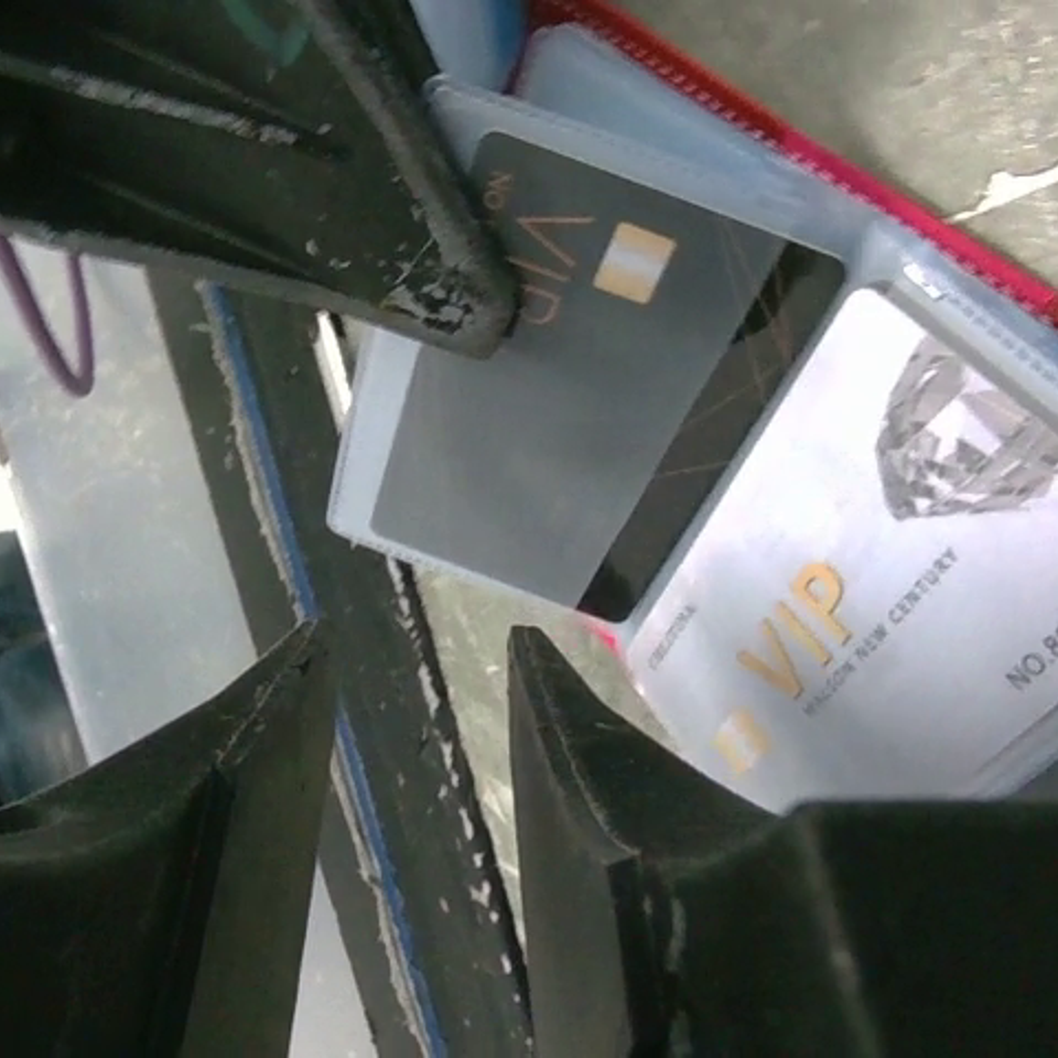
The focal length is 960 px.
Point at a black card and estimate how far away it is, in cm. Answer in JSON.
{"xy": [543, 428], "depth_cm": 16.1}
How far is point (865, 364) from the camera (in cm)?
12.9
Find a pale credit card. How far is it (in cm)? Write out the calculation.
Pixel: (926, 571)
Edges: (731, 479), (1035, 720)
Size in the image = sqrt((1035 - 731)**2 + (720 - 479)**2) = 388 px
True size ~ 5.4 cm
Distance = focal length * true size / size in the image = 960 * 5.4 / 388 = 13.4 cm
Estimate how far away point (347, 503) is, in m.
0.18
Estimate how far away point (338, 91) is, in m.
0.12
